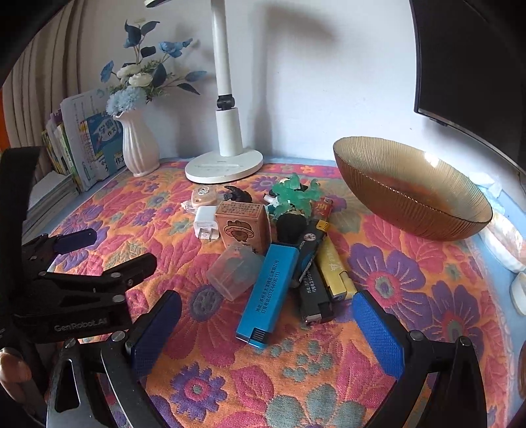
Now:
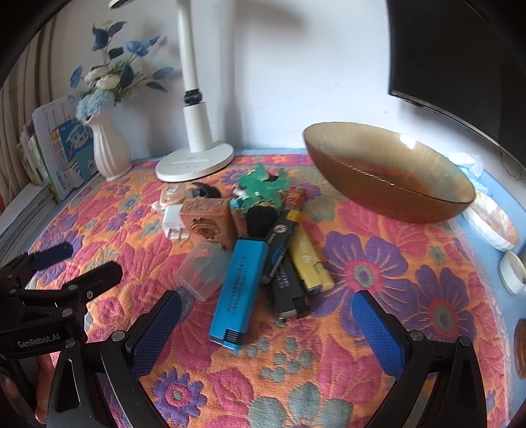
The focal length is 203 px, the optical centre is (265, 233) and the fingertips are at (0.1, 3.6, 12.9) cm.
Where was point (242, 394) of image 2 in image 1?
[262, 392]
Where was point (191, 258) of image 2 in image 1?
[224, 259]
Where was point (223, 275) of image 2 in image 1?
[254, 277]
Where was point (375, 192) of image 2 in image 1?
[398, 207]
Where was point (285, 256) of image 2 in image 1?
[313, 264]
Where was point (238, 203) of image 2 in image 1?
[269, 209]
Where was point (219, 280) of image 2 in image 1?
[249, 281]
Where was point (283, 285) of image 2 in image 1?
[310, 290]
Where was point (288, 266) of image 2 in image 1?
[315, 273]
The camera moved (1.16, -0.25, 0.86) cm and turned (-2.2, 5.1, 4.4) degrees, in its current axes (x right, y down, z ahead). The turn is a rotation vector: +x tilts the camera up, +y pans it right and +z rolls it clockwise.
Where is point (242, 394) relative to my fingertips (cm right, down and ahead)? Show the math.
Same point in image 1: (262, 392)
Lens distortion: too large to triangulate
Depth ≈ 10.0 cm
Right of the camera ≈ -1.4 cm
Down from the camera ≈ 10.4 cm
Offset = (right, down, depth) − fingertips = (-1.4, 10.4, 10.0) − (0.1, 3.6, 12.9) = (-1.5, 6.8, -2.9) cm
Would the fingertips close on that exact spot? no
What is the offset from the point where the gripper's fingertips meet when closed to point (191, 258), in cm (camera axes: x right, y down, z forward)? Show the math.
Same point in image 1: (224, 259)
Lens distortion: too large to triangulate
Depth ≈ 15.0 cm
Right of the camera ≈ -5.7 cm
Down from the camera ≈ 2.0 cm
Offset = (right, down, depth) − fingertips = (-5.7, 2.0, 15.0) − (0.1, 3.6, 12.9) = (-5.8, -1.6, 2.1) cm
Would the fingertips close on that exact spot? no
